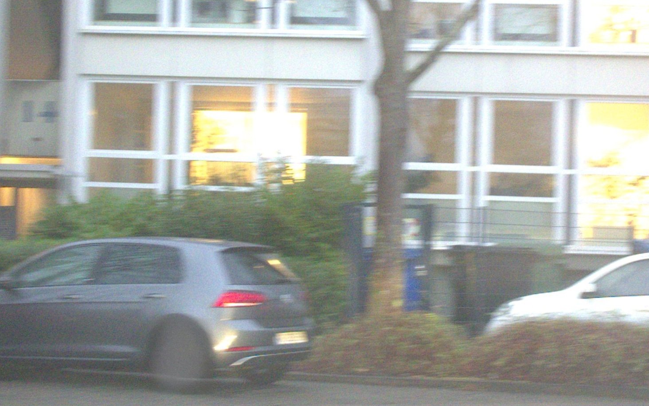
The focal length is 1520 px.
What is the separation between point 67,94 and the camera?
28477 millimetres

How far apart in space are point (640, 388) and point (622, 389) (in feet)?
0.56

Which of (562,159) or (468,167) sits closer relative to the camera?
(468,167)

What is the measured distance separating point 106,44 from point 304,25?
11.8 feet

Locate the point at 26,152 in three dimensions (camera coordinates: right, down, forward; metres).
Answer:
(-5.60, -0.93, 28.64)

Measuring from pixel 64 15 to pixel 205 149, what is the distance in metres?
4.10

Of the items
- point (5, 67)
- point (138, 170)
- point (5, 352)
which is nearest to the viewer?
point (5, 352)

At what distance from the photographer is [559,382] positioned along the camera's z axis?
49.3 feet

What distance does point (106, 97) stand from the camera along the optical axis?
27.7 metres

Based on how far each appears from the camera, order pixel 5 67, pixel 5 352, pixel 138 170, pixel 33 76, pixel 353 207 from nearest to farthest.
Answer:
pixel 5 352 < pixel 353 207 < pixel 5 67 < pixel 138 170 < pixel 33 76

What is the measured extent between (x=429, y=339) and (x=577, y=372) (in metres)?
1.80

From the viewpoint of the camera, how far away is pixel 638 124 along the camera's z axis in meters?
30.4

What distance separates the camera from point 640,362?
1514 cm

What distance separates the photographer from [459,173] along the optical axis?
94.2ft

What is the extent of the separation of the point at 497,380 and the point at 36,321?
4.59 metres

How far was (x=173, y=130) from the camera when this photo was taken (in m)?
27.5

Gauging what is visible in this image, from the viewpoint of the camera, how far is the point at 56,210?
996 inches

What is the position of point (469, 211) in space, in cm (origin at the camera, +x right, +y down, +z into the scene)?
(274, 16, 2868)

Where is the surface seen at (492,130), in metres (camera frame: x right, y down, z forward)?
(3.72, -1.60, 33.61)

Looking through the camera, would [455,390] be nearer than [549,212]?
Yes

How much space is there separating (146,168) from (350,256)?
32.7 ft

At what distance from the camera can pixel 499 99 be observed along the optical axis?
1128 inches
